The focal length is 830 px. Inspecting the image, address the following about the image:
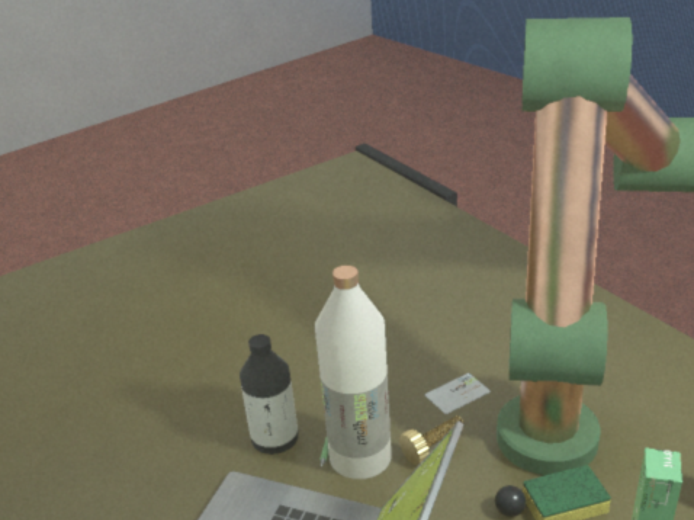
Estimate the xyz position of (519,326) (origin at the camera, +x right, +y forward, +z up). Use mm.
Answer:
(215, 1040, -83)

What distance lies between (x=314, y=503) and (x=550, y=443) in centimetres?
32.9

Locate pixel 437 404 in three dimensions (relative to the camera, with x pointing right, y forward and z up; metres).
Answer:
(0.137, 1.250, -0.219)

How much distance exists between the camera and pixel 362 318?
1014mm

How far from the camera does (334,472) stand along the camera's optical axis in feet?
3.765

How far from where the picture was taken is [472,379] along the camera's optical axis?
1.293 m

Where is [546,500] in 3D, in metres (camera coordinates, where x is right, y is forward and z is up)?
(0.253, 1.044, -0.304)

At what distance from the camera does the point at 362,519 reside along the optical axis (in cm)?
106.0

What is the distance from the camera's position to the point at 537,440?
1125mm

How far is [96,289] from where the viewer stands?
159.0 cm

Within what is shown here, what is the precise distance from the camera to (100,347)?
4.695 feet

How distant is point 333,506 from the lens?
1.081 metres

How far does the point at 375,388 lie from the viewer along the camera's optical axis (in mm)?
1061
